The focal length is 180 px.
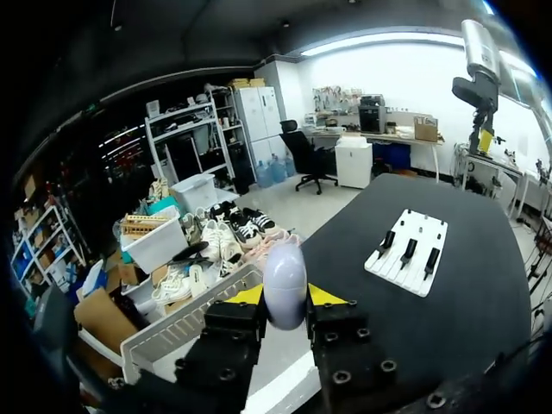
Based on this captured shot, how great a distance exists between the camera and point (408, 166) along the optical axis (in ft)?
8.164

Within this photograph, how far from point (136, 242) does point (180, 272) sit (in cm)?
32.0

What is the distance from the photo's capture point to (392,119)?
239.7 cm

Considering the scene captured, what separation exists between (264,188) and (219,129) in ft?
4.288

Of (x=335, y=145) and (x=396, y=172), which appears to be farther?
(x=335, y=145)

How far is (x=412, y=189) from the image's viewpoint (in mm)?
633

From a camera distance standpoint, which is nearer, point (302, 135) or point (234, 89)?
point (302, 135)

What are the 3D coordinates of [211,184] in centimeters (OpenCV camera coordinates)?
(-59.2, -25.4, 129.8)

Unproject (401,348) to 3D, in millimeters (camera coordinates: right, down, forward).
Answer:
(180, 210, 191)

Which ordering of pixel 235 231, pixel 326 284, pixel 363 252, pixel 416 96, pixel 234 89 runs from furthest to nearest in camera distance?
pixel 234 89
pixel 416 96
pixel 235 231
pixel 363 252
pixel 326 284

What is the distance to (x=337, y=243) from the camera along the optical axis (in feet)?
1.485

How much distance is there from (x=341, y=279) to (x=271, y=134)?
11.396 feet

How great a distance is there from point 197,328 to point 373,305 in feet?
1.095

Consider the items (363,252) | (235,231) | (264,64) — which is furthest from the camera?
(264,64)

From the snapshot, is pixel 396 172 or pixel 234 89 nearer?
pixel 396 172

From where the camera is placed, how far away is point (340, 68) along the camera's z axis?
254.3 centimetres

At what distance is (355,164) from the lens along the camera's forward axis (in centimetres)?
226.0

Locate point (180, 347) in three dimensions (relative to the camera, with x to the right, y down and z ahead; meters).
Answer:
(-0.213, 0.256, 0.242)

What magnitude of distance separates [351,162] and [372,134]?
73.3cm

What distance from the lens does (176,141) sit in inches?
88.16

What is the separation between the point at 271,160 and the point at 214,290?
10.610 ft

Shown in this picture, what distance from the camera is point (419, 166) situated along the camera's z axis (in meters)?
2.468

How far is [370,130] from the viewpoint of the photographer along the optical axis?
244.5cm
